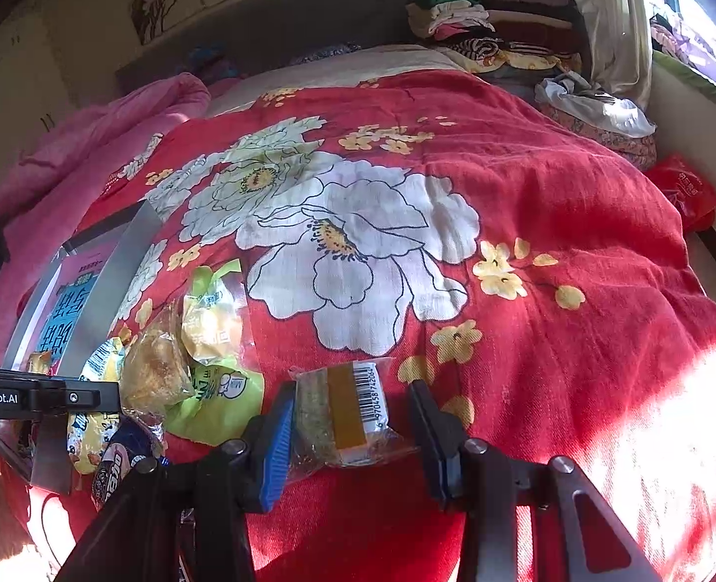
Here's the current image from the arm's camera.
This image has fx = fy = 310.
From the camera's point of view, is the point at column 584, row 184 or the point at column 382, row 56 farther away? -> the point at column 382, row 56
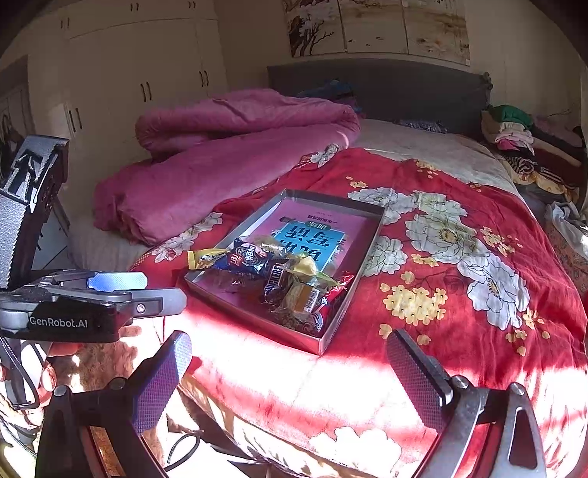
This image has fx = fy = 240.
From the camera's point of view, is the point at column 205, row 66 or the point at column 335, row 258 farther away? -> the point at column 205, row 66
